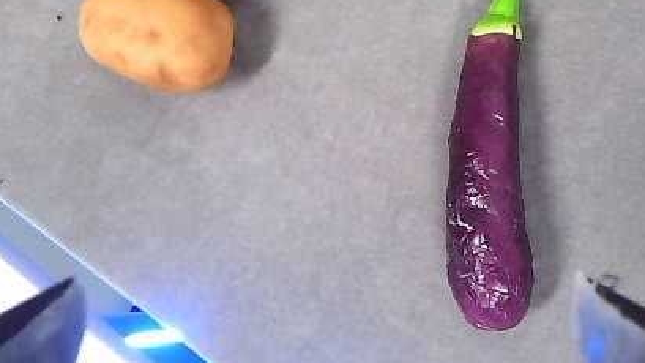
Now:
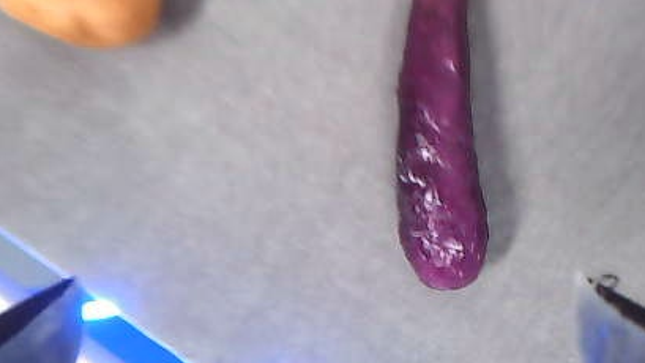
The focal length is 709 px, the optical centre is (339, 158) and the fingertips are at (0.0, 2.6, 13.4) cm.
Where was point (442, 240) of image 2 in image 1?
[488, 282]
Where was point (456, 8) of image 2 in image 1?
[506, 63]
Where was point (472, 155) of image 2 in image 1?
[519, 203]
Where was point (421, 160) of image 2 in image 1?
[470, 205]
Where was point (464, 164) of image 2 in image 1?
[511, 211]
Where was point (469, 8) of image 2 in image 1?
[519, 63]
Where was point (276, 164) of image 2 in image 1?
[334, 205]
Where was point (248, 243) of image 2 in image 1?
[305, 279]
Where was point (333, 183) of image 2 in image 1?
[387, 225]
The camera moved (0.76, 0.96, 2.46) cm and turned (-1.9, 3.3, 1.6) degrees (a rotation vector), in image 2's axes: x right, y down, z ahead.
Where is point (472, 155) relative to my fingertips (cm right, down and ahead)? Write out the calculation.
Match in image 1: (519, 203)
Lens distortion: small
Corrected for the turn = (519, 203) rotated by (1.9, -3.3, -1.6) degrees = (477, 175)
Disparity in y = 175 − 155 = 20 px
Pixels from centre = 175 − 158 = 17 px
Depth = (focal length × move down − pixels from centre × move ahead) / disparity = (709 × 0.96 − 17 × 2.46) / 20 = (680.64 − 41.82) / 20 = 638.82 / 20 = 31.9 cm
Right of the camera = (x − centre x) × depth / focal length = (472 − 339) × 31.9 / 709 = 6.0 cm
Down from the camera = (y − centre y) × depth / focal length = (155 − 158) × 31.9 / 709 = -0.1 cm
From the fingertips = (right, down, depth) − fingertips = (6.0, -0.1, 31.9) − (0.0, 2.6, 13.4) = (6.0, -2.7, 18.5) cm
Would closing now pinch that exact spot? no
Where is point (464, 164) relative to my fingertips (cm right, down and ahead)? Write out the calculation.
Match in image 1: (511, 211)
Lens distortion: small, but the parallax is too slight for a reliable depth
Depth ≈ 32.0 cm
Right of the camera = (x − centre x) × depth / focal length = (464 − 339) × 32.0 / 709 = 5.6 cm
Down from the camera = (y − centre y) × depth / focal length = (164 − 158) × 32.0 / 709 = 0.3 cm
From the fingertips = (right, down, depth) − fingertips = (5.6, 0.3, 32.0) − (0.0, 2.6, 13.4) = (5.6, -2.3, 18.6) cm
Would closing now pinch that exact spot? no
